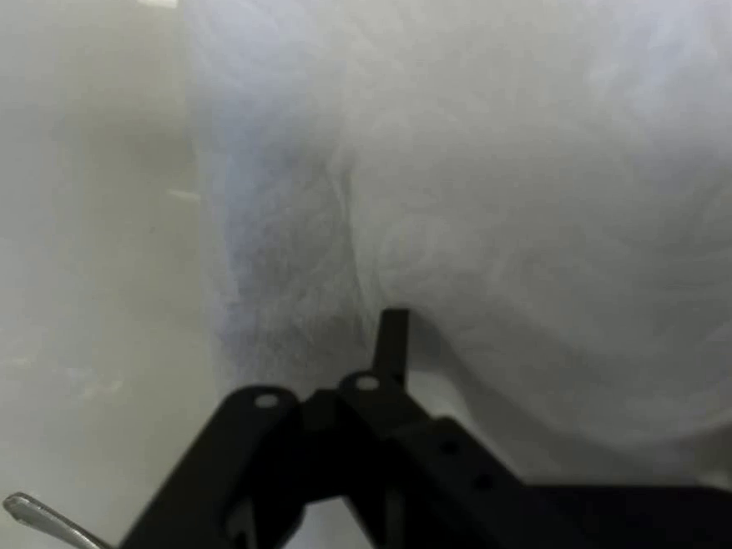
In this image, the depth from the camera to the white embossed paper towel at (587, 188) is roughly 13.5 cm.
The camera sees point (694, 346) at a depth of 14.0 cm.
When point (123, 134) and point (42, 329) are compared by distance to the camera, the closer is point (123, 134).
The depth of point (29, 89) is 17.9 cm.
